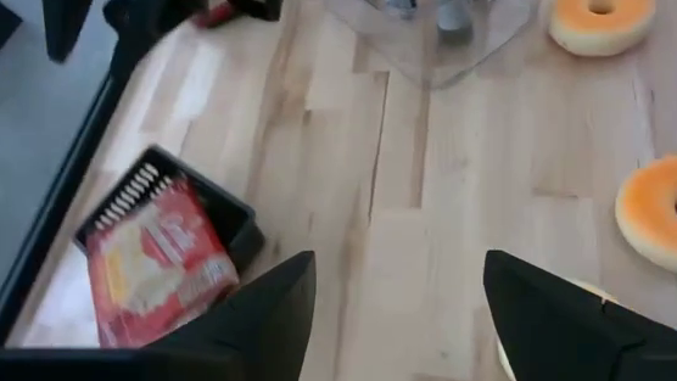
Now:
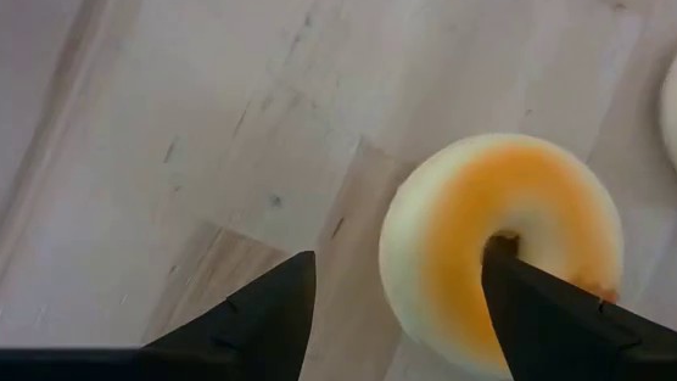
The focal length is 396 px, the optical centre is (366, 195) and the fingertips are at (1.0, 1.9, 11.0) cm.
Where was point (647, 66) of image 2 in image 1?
[606, 216]
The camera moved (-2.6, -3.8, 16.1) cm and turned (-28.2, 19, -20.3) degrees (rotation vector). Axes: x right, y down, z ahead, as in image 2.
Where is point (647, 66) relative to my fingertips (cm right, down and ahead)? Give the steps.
Same point in image 1: (606, 216)
Lens distortion: small
With the camera's turn undone = (606, 216) rotated by (28.2, -19, 20.3) degrees = (473, 80)
Parallax in x = 473 - 647 = -174 px
Pixels from centre = 473 - 366 = 107 px
Depth = (focal length × move right - pixels from centre × move ahead) / parallax = (396 × (-2.6) - 107 × 16.1) / (-174) = (-1029.6 - 1722.7) / (-174) = -2752.3 / (-174) = 15.8 cm
Right of the camera ≈ 11.4 cm
Down from the camera ≈ -5.2 cm
Offset = (right, down, depth) - fingertips = (11.4, -5.2, 15.8) - (1.0, 1.9, 11.0) = (10.4, -7.1, 4.8) cm
Between the fingers? no
